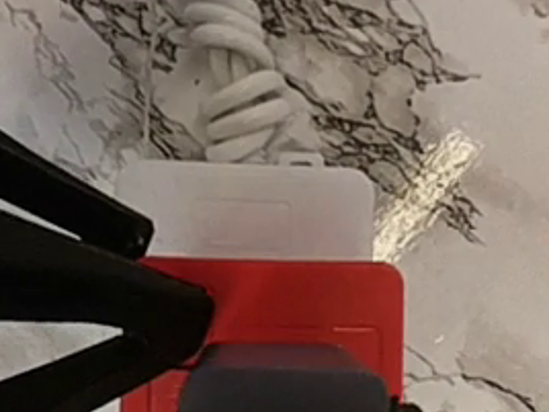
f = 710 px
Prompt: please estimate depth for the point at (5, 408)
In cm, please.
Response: 11.9 centimeters

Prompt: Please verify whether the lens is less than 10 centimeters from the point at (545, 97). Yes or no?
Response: No

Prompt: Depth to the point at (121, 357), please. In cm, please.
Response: 13.2 centimeters

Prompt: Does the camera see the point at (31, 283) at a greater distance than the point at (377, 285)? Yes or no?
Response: No

